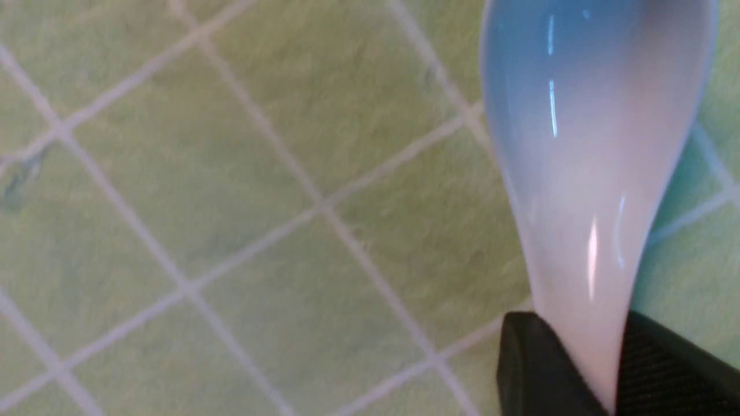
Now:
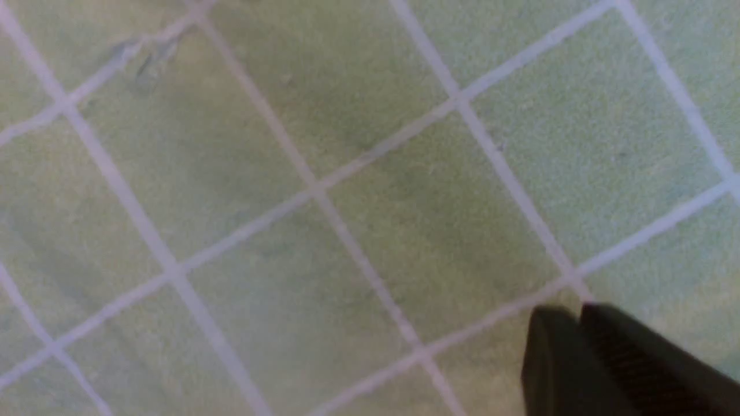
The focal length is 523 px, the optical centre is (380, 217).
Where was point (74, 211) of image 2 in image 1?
out of view
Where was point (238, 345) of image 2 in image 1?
out of view
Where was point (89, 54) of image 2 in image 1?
out of view
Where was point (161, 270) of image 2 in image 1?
[66, 389]
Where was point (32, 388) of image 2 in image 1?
out of view
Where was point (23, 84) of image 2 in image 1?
out of view
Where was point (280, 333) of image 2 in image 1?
out of view
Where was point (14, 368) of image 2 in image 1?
out of view
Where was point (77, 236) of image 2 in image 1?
out of view
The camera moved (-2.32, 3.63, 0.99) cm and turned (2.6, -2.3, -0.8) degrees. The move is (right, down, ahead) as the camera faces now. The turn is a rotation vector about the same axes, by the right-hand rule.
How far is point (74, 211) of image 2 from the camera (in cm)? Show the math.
Same point in image 1: out of view, so can't triangulate
Depth by eye ≈ 12.7 cm
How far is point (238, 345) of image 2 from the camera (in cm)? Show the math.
Same point in image 1: out of view, so can't triangulate
Depth by eye ≈ 12.6 cm
